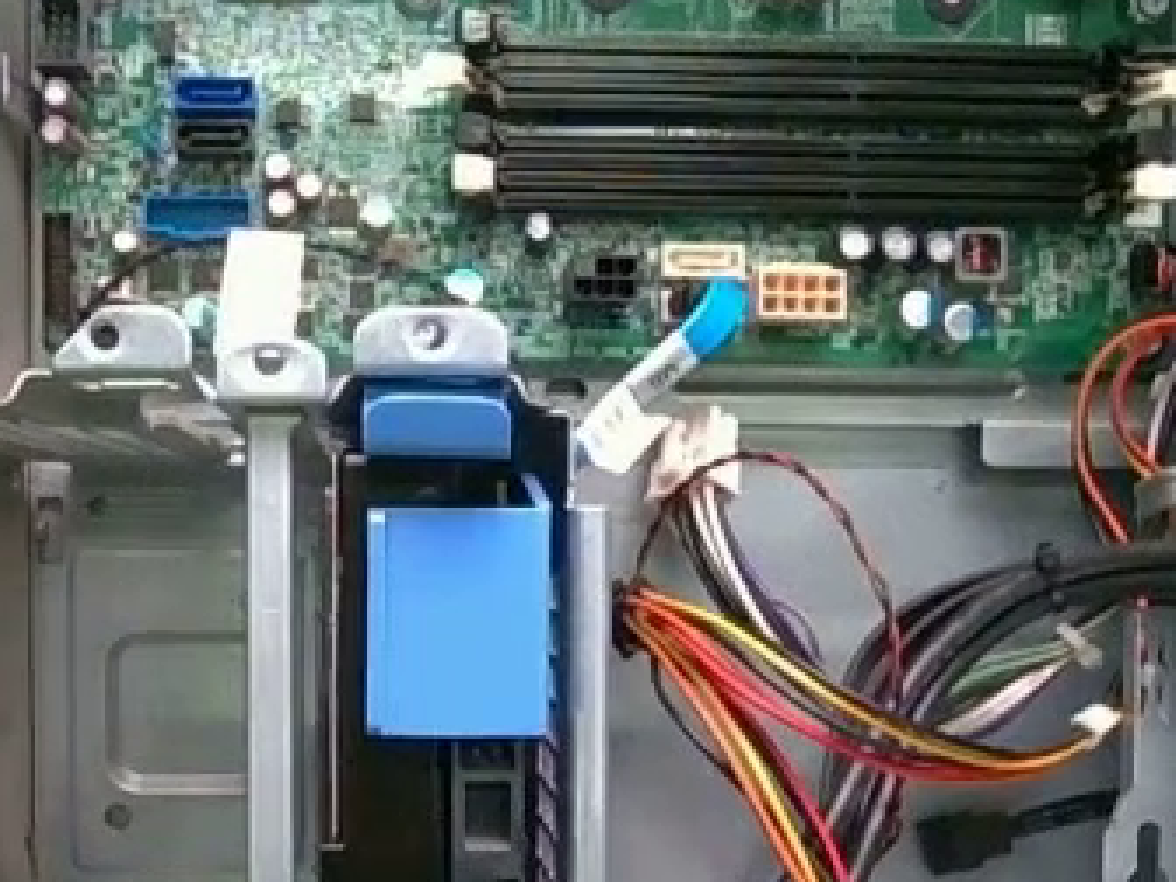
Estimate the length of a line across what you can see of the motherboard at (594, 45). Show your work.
Physical span ~ 24.0 cm
Endpoints: (40, 45), (1167, 45)
Span in the image = 1167 - 40 = 1127 px
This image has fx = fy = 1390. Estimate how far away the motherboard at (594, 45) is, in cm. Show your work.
Depth = focal length * physical span / span in the image = 1390 * 24.0 / 1127 = 29.6 cm
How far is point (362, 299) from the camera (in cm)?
29.3
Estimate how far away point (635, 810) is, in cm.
31.2
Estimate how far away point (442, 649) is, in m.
0.16
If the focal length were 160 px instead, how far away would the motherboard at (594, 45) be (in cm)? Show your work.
Depth = focal length * physical span / span in the image = 160 * 24.0 / 1127 = 3.4 cm
